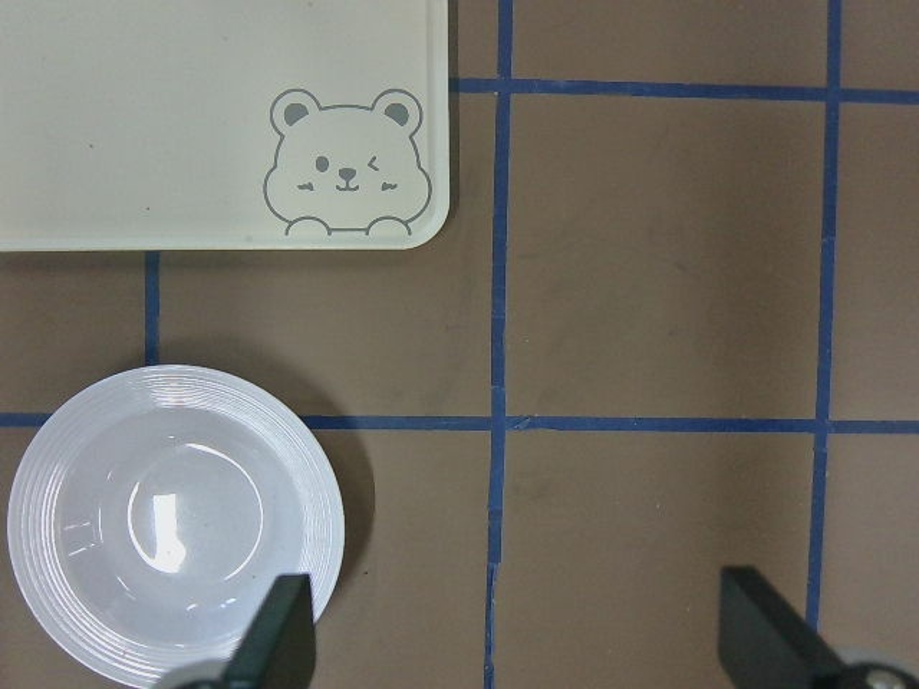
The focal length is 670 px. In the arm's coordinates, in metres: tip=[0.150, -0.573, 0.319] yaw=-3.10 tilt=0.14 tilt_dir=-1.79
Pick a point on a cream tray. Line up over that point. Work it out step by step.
Cream tray: at (171, 114)
Where the gripper would land: (466, 433)
Offset right in the image ≈ -0.200 m
Offset up in the image ≈ 0.229 m
Image right, in the arm's axes = (cos(yaw), sin(yaw)) = (cos(-3.10), sin(-3.10)) = (-0.999, -0.042)
Image up, in the arm's axes = (-sin(yaw), cos(yaw)) = (0.042, -0.999)
Move = offset right * image right + offset up * image up = -0.200 * (-0.999, -0.042) + 0.229 * (0.042, -0.999) = (0.209, -0.220) m
Goal = tip + move = (0.150, -0.573) + (0.209, -0.220) = (0.359, -0.793) m
Distance to move = sqrt(0.209^2 + (-0.220)^2) = 0.303 m
Lined up before moving (within 0.02 m)? 0.303 >= 0.02, so no
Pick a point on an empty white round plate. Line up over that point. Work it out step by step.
Empty white round plate: at (171, 526)
Where the gripper would land: (466, 433)
Offset right in the image ≈ -0.212 m
Offset up in the image ≈ -0.059 m
Image right, in the arm's axes = (cos(yaw), sin(yaw)) = (cos(-3.10), sin(-3.10)) = (-0.999, -0.042)
Image up, in the arm's axes = (-sin(yaw), cos(yaw)) = (0.042, -0.999)
Move = offset right * image right + offset up * image up = -0.212 * (-0.999, -0.042) + (-0.059) * (0.042, -0.999) = (0.209, 0.068) m
Goal = tip + move = (0.150, -0.573) + (0.209, 0.068) = (0.359, -0.505) m
Distance to move = sqrt(0.209^2 + 0.068^2) = 0.220 m
Lined up before moving (within 0.02 m)? 0.220 >= 0.02, so no
